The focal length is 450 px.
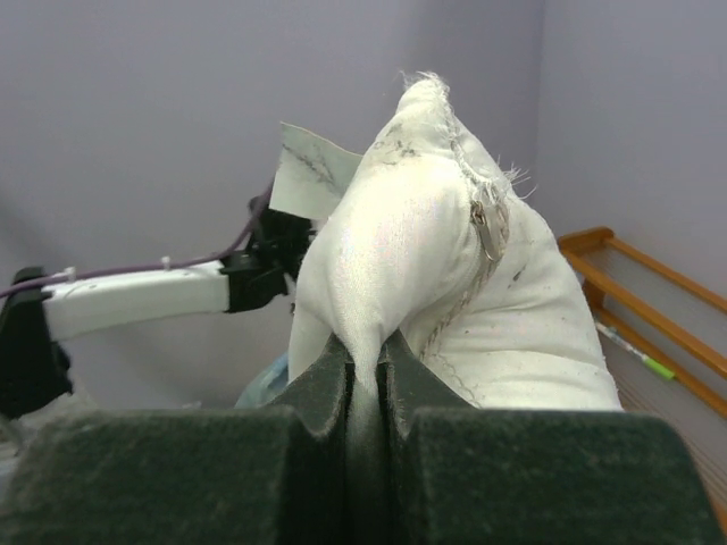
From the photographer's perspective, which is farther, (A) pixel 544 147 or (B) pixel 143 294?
(A) pixel 544 147

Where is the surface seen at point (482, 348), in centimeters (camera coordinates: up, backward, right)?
(-2.4, -15.3, 3.8)

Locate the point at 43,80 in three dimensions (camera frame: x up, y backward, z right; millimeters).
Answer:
(272, -602, -447)

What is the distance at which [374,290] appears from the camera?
118mm

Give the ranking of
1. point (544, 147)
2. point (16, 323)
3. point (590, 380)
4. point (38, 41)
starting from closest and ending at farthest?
1. point (590, 380)
2. point (16, 323)
3. point (38, 41)
4. point (544, 147)

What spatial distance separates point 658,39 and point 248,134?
22.66 inches

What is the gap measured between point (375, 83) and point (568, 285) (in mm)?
627

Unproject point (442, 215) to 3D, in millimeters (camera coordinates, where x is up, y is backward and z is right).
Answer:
(20, -139, 22)

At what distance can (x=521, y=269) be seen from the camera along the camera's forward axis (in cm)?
16.3

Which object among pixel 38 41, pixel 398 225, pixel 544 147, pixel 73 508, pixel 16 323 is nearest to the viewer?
pixel 73 508

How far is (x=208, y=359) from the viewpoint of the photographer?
868 mm

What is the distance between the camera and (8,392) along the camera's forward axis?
1.417 ft

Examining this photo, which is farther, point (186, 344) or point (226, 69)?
point (186, 344)

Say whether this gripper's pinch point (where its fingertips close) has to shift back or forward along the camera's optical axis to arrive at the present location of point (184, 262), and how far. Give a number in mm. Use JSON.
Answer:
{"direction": "forward", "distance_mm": 376}

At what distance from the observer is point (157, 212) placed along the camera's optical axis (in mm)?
721

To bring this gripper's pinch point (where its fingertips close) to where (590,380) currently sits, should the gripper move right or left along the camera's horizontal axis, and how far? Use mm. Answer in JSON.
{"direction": "right", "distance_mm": 77}

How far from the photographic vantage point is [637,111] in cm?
60.1

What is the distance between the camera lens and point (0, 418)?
437mm

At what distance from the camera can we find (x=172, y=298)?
498mm

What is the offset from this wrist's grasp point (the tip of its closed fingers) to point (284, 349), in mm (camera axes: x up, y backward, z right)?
(-126, -751, -173)

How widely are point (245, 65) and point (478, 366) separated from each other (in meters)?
0.647

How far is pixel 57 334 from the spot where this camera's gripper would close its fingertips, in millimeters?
434

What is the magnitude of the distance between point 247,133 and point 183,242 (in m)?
0.215

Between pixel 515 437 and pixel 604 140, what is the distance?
756 mm

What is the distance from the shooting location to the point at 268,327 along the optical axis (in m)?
0.867

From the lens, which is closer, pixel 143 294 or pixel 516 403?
pixel 516 403
